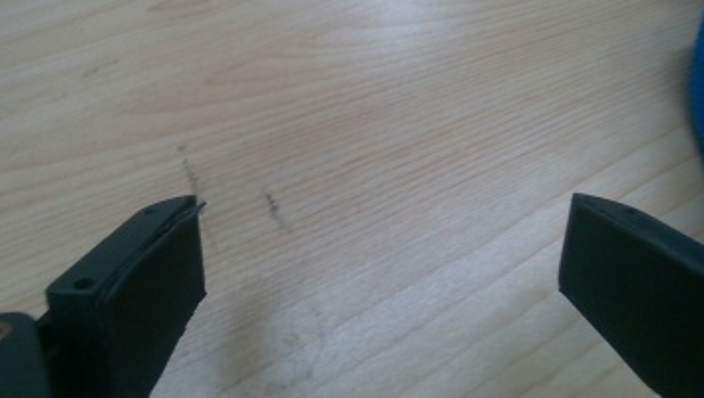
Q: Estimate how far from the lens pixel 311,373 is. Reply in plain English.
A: Close to 11.2 cm.
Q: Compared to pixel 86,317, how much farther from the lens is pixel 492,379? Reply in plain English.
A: Around 5.3 cm deeper.
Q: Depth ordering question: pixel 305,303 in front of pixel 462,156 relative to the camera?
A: yes
